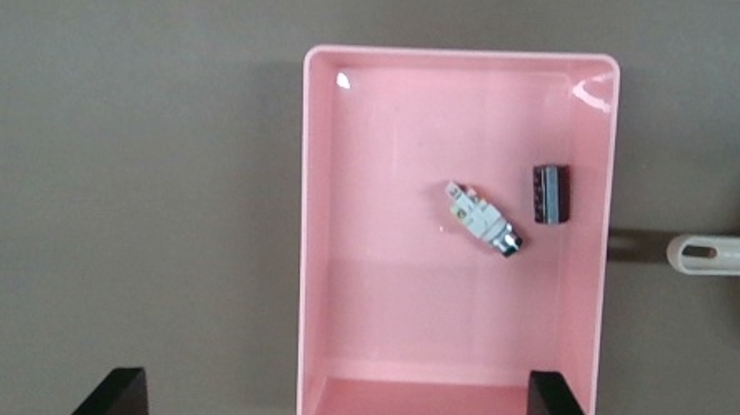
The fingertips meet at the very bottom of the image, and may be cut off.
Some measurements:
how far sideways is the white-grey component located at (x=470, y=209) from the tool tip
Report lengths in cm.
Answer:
9.1 right
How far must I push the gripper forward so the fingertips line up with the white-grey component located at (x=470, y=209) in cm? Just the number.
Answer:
41.1
